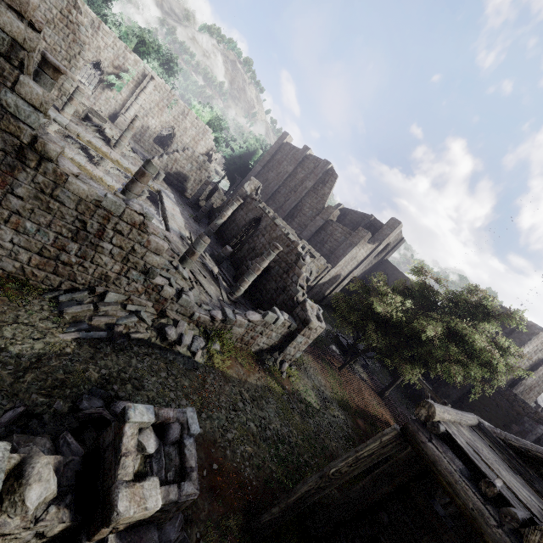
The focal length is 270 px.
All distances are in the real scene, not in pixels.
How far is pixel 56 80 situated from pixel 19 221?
4.29m

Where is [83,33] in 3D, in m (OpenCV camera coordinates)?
(-12.91, -16.35, 18.66)

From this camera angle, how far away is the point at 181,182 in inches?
1046

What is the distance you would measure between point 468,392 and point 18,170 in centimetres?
3425

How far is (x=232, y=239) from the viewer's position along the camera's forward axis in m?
22.3

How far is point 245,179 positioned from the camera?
40500 millimetres

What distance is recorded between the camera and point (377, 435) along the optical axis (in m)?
6.17

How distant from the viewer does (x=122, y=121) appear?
29.3 m

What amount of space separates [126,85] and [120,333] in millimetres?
31069

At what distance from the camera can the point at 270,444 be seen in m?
9.41

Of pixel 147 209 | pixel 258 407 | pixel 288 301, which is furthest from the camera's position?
pixel 147 209

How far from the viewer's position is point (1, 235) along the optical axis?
6.84 metres

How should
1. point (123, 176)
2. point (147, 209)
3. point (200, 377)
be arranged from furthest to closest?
point (123, 176) > point (147, 209) > point (200, 377)

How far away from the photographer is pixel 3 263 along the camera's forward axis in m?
7.20

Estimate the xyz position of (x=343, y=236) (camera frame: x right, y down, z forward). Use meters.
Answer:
(8.08, -3.97, 30.59)

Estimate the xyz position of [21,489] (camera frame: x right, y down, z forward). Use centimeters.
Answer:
(-305, 266, 331)

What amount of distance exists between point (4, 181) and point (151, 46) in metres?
34.0

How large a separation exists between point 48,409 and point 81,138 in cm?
1761

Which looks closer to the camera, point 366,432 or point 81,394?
point 81,394

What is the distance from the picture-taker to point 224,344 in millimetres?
12289

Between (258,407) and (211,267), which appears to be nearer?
(258,407)

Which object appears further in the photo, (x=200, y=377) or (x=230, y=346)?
(x=230, y=346)

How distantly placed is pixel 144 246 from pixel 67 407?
456cm
